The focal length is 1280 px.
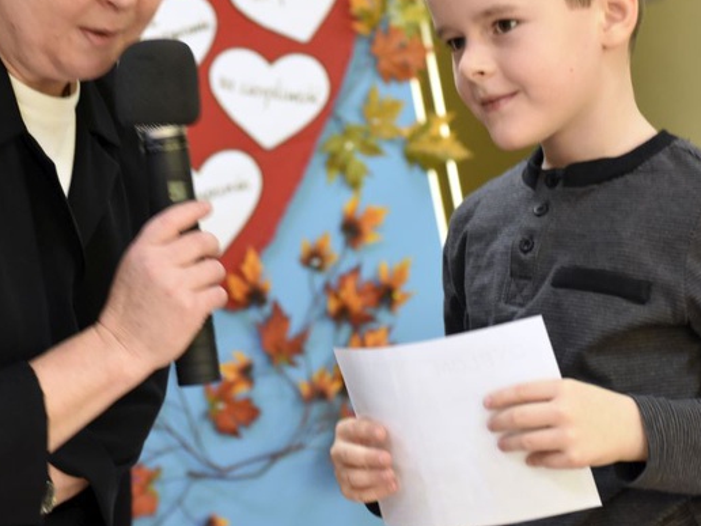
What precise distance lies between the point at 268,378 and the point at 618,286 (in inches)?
71.1

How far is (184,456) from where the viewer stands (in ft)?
10.3

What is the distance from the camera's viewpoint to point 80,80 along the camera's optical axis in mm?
1680

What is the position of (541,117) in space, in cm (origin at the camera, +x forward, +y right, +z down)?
(162, 24, -18)

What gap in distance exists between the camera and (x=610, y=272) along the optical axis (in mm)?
1563

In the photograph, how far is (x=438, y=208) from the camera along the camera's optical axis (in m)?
3.44

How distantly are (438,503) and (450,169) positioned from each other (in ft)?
6.73

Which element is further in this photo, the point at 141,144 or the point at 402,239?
the point at 402,239

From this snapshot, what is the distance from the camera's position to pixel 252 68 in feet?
10.7

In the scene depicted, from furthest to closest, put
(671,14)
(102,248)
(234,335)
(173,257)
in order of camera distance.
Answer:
(671,14) > (234,335) > (102,248) > (173,257)

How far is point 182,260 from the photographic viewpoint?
140 cm

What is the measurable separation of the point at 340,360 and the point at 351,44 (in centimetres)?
195

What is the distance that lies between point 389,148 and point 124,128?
5.57 feet

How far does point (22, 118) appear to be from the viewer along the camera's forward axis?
1.54 metres

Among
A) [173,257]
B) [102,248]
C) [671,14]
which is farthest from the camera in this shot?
[671,14]

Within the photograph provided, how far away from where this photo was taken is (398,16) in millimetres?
3431

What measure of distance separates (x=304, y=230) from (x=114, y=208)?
5.29 ft

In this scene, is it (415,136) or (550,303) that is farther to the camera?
(415,136)

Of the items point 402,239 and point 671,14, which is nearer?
point 402,239

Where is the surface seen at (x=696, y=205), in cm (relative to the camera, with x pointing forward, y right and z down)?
(155, 41, -7)

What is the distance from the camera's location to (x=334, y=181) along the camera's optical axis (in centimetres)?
336

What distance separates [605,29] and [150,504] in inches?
72.7

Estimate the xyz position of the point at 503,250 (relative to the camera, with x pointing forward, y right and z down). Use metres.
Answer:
(1.70, 0.20, -0.02)
